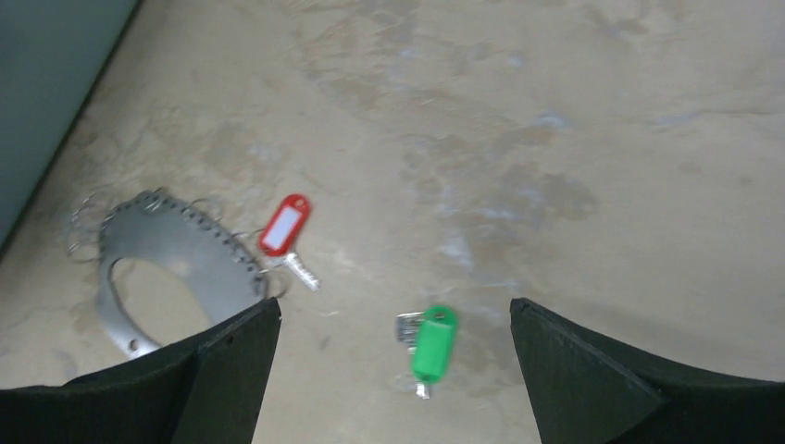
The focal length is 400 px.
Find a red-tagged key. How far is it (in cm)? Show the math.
Pixel: (276, 238)
Opposite edges: (266, 253), (304, 196)
Size in the image = sqrt((304 - 266)**2 + (253 - 196)**2) = 69 px
True size ~ 4.8 cm
Distance = focal length * true size / size in the image = 400 * 4.8 / 69 = 27.8 cm
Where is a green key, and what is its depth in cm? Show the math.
Pixel: (440, 321)
Opposite edges: (424, 383), (442, 306)
Size in the image = sqrt((442 - 424)**2 + (383 - 306)**2) = 79 px
True size ~ 4.8 cm
Distance = focal length * true size / size in the image = 400 * 4.8 / 79 = 24.3 cm
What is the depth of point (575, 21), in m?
0.26
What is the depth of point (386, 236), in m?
0.27
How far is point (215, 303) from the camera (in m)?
0.29
